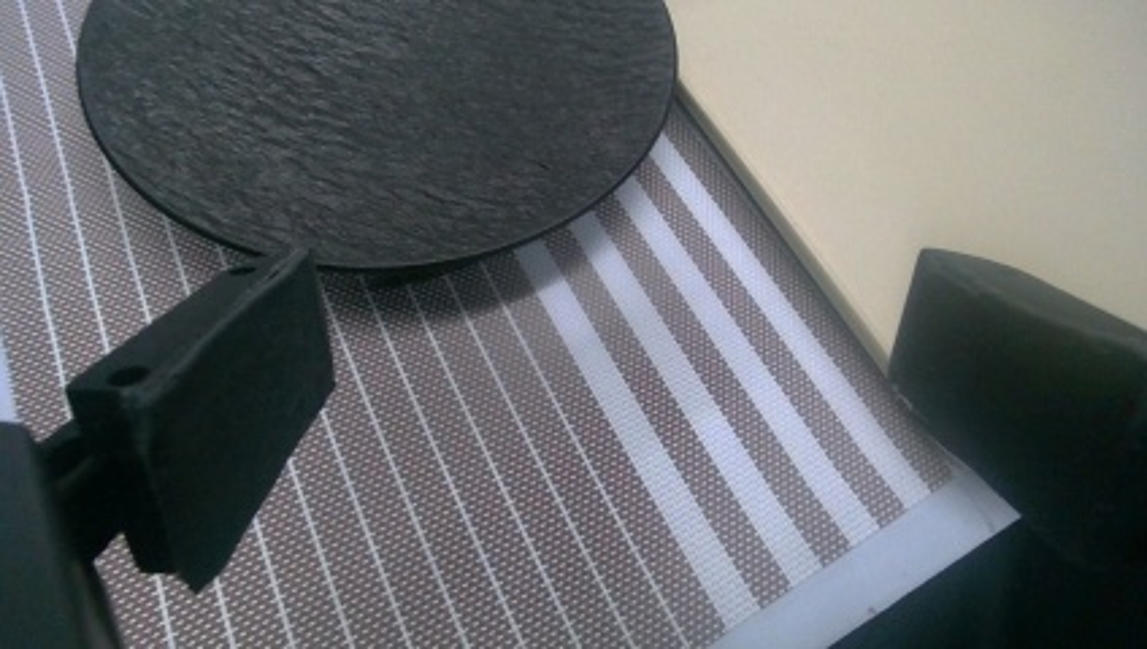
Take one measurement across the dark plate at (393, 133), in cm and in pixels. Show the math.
True size ≈ 18.3 cm
Opposite edges: (96, 135), (656, 135)
Apparent size = 656 − 96 = 560 px
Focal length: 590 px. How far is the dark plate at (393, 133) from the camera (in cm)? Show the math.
Depth = focal length × true size / apparent size = 590 × 18.3 / 560 = 19.3 cm
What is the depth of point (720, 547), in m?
0.170
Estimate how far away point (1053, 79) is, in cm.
26.7
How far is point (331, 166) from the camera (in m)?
0.200
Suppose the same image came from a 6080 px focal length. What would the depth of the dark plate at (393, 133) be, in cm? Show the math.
Depth = focal length × true size / apparent size = 6080 × 18.3 / 560 = 198.7 cm
